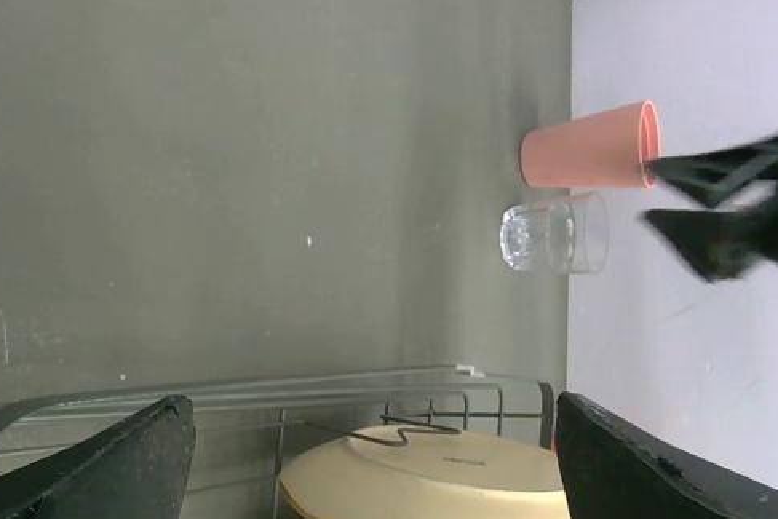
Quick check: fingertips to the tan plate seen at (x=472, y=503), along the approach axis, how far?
Roughly 0.040 metres.
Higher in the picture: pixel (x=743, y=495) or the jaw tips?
The jaw tips.
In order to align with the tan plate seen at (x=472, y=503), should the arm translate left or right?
Right!
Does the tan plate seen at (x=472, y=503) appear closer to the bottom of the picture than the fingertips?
Yes.
